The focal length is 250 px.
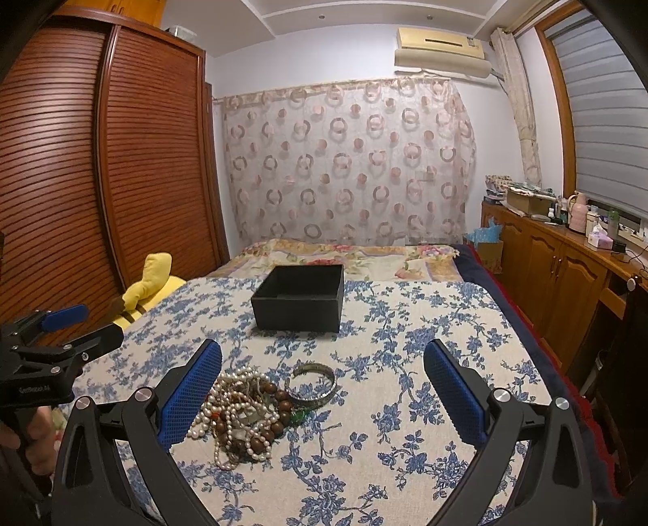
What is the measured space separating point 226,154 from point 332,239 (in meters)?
1.344

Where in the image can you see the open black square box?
(300, 297)

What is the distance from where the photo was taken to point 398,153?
1889 millimetres

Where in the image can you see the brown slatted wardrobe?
[101,162]

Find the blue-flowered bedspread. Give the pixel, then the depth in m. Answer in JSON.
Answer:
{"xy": [405, 364], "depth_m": 0.281}

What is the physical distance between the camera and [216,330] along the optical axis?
0.378 meters

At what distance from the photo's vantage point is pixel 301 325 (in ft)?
1.180

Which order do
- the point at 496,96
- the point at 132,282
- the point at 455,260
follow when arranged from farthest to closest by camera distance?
the point at 496,96, the point at 455,260, the point at 132,282

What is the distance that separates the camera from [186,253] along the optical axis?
1171mm

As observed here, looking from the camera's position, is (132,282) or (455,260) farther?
(455,260)

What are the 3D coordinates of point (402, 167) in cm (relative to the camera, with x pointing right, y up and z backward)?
(68.2, 90.5, -193.5)

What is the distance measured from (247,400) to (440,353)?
0.214 metres

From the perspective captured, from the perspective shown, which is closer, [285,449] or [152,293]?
[285,449]

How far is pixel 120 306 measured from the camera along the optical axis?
1.740ft

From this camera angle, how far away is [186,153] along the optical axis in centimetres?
108.4

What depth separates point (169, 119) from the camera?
892mm

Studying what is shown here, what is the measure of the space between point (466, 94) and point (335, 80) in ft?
3.910

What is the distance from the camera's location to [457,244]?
4.825 ft

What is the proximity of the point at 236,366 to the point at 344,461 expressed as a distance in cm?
18.6

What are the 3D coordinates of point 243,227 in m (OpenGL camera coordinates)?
(-0.799, 0.455, -2.390)
